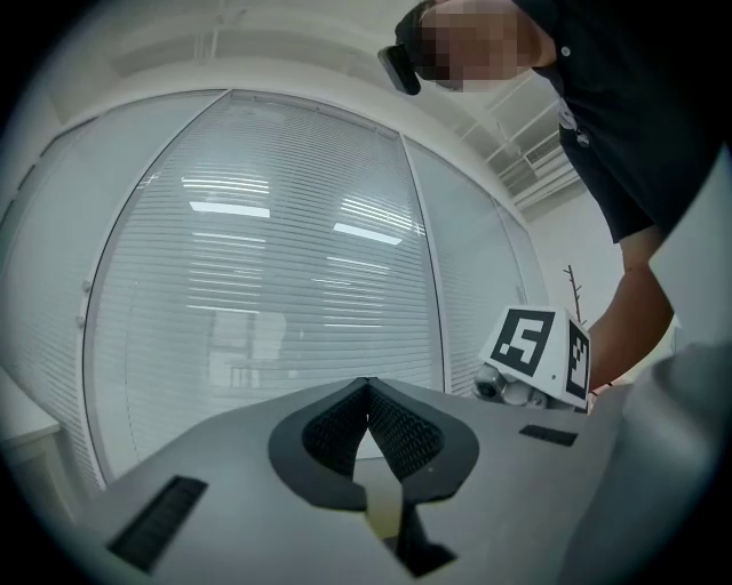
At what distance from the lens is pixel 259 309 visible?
1.202 feet

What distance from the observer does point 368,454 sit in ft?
1.117

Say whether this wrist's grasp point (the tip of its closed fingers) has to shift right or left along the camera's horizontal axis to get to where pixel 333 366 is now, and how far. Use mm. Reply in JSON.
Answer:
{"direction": "left", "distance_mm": 91}

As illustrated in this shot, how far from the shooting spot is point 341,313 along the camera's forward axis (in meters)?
0.446

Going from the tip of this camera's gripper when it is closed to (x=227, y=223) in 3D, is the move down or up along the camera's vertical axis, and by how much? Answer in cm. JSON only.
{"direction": "up", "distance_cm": 24.4}

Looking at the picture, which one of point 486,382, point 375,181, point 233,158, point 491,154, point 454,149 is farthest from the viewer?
point 491,154

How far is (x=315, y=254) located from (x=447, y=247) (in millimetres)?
567

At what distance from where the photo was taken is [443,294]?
60.2 cm

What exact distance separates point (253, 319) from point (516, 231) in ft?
7.410

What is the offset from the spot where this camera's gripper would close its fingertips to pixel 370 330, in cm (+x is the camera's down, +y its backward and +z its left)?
(4.8, -35.6, 0.0)

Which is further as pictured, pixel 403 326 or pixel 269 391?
pixel 403 326

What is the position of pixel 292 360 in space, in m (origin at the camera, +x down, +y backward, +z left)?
(0.155, -0.369, 0.174)

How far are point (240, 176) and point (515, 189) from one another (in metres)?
3.237

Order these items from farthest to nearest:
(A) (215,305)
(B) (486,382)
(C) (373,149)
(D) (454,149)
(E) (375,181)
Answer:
1. (D) (454,149)
2. (C) (373,149)
3. (E) (375,181)
4. (A) (215,305)
5. (B) (486,382)

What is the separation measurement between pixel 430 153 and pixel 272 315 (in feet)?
4.602

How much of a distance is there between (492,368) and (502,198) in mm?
2363

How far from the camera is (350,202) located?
0.557 metres

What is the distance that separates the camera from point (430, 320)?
1.848 ft

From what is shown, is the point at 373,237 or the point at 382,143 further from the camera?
the point at 382,143

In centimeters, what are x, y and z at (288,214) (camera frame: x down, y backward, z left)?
(-23.4, -45.4, 22.9)

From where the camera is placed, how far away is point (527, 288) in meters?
1.134

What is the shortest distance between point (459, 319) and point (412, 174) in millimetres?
736

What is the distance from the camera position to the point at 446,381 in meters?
0.512

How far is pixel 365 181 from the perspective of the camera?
0.621m

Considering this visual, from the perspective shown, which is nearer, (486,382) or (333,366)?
(486,382)

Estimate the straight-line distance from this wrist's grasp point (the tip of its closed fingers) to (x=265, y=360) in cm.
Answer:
34.7

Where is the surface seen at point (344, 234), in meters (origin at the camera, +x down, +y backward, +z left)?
(-0.182, -0.513, 0.068)
